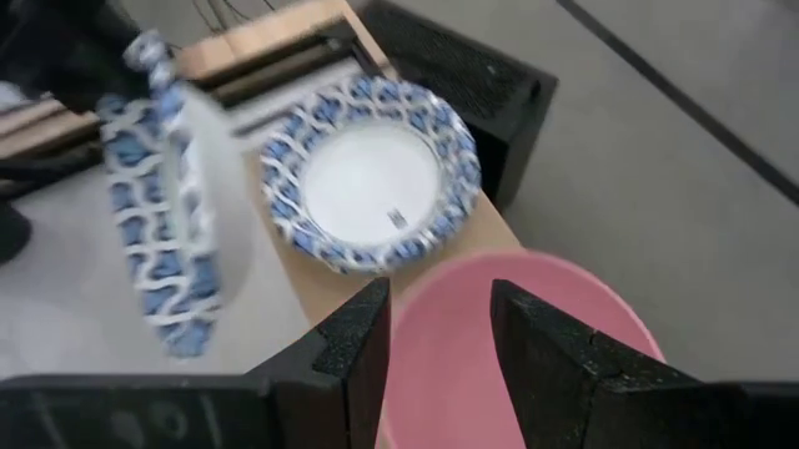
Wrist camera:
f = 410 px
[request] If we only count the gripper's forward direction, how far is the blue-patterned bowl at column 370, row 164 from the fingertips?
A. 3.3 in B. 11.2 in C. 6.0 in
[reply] B. 11.2 in
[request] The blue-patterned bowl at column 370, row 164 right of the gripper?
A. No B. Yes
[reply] A. No
